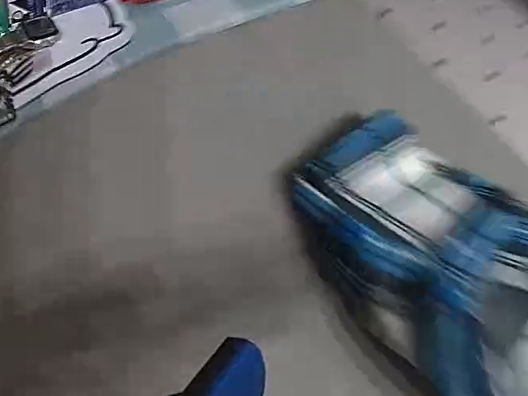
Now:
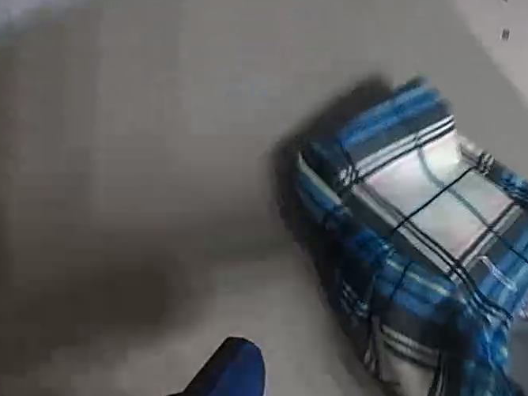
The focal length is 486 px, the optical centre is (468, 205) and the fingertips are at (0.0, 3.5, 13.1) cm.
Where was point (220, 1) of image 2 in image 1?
[223, 75]
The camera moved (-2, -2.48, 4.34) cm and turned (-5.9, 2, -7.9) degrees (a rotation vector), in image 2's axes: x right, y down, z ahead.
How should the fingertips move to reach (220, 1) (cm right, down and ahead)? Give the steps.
In image 1: (223, 75)
Lens distortion: too large to triangulate
Depth: about 15.9 cm
Right of the camera: about -9.7 cm
Down from the camera: about -7.9 cm
Offset = (right, down, depth) - fingertips = (-9.7, -7.9, 15.9) - (0.0, 3.5, 13.1) = (-9.7, -11.4, 2.8) cm
Between the fingers? no
